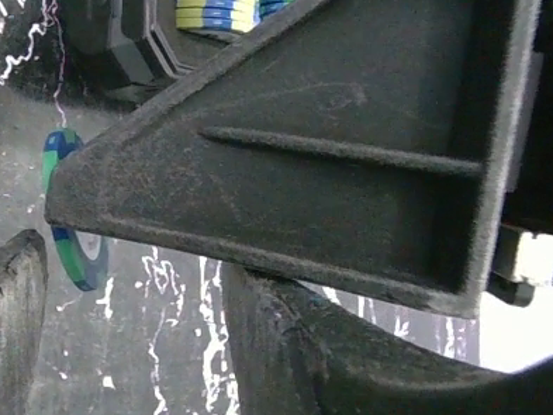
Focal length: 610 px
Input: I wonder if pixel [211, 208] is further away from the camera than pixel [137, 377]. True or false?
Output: false
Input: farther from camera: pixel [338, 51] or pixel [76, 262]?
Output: pixel [76, 262]
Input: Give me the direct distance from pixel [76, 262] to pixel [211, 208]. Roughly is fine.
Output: 0.04 meters
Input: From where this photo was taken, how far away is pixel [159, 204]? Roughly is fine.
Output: 0.12 meters
